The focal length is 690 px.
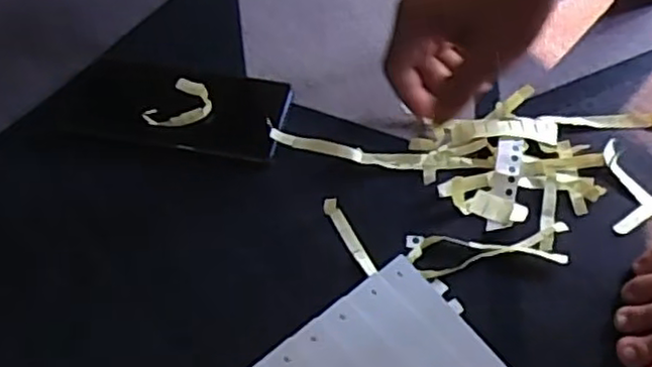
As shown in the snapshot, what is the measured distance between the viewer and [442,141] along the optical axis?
50.3 centimetres

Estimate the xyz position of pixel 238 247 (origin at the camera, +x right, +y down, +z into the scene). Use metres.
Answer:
(-0.060, 0.044, 0.473)

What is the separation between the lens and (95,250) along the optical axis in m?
0.471

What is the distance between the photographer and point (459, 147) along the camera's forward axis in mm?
492

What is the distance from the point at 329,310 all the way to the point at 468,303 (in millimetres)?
89

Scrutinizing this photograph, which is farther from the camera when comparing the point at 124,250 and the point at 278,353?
the point at 124,250

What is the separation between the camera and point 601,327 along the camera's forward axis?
427mm

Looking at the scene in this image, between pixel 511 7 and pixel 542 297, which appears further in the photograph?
pixel 542 297

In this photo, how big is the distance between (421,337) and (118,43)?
0.355m

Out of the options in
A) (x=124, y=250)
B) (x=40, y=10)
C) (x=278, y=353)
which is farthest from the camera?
(x=40, y=10)

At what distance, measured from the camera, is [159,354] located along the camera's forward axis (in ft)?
1.390

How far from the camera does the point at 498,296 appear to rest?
1.444 feet

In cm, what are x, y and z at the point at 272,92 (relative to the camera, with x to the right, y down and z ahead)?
(-4.2, -7.2, 53.8)

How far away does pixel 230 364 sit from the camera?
1.386 ft

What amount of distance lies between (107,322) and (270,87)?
8.59 inches

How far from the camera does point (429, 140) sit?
506 mm

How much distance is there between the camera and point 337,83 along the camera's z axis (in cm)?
55.2

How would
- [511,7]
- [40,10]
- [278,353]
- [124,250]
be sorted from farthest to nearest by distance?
[40,10] > [124,250] > [278,353] > [511,7]

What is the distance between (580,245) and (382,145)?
15.5 centimetres

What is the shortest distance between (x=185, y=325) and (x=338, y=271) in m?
0.105

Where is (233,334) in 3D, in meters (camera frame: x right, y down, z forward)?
(-0.058, 0.095, 0.434)

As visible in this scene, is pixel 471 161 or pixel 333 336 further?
pixel 471 161

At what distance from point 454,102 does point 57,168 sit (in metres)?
0.296
